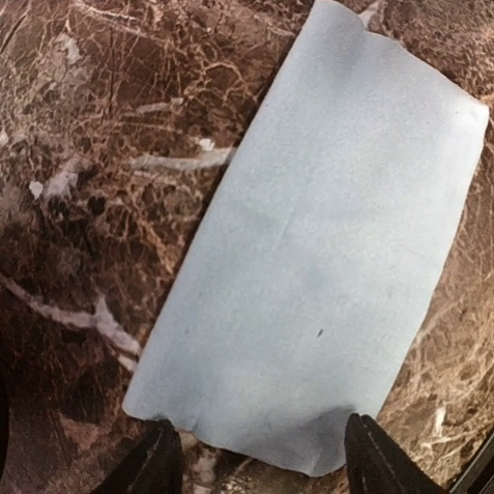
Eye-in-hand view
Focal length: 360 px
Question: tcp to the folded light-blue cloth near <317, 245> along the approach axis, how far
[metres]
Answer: 0.026 m

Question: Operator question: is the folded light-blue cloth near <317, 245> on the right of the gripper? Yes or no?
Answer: yes

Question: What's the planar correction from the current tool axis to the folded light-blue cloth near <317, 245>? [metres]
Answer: right: 0.014 m, then up: 0.048 m

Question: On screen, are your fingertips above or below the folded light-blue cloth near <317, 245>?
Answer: below

